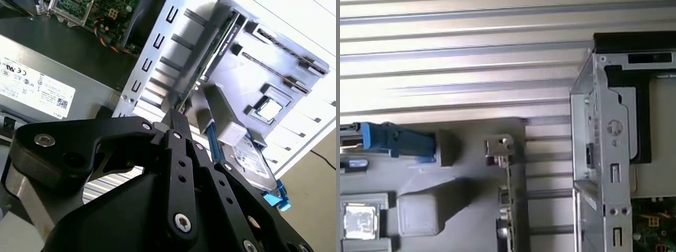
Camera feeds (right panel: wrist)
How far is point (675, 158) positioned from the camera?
0.21m

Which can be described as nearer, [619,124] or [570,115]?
[619,124]

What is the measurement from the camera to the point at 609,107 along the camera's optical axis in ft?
0.67

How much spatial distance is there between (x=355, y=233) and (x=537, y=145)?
21.0cm

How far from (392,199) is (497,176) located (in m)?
0.11

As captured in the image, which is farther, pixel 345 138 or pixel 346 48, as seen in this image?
pixel 346 48

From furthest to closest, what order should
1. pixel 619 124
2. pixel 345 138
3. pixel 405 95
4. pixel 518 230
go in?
pixel 405 95, pixel 518 230, pixel 345 138, pixel 619 124

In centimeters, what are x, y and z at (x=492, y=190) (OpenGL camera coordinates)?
(-1.6, -6.8, -37.0)

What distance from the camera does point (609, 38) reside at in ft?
0.69

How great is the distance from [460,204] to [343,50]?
21.5 centimetres

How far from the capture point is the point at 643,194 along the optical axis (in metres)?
0.21

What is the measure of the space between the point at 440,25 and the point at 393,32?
5.2cm

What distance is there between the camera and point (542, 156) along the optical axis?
0.38m

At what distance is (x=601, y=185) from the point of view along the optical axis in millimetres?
202

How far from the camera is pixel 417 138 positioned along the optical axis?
303mm

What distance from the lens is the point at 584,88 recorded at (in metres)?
0.33

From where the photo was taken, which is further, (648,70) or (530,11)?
(530,11)

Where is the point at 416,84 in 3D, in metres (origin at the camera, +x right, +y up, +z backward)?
(-0.097, 0.044, -0.394)

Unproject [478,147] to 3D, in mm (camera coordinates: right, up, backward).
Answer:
(-30, -24, -376)

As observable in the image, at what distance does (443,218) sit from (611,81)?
0.15 meters

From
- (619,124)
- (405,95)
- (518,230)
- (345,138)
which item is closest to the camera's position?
(619,124)

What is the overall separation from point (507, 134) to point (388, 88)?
0.14 m

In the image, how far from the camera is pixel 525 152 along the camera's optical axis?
37.8 centimetres
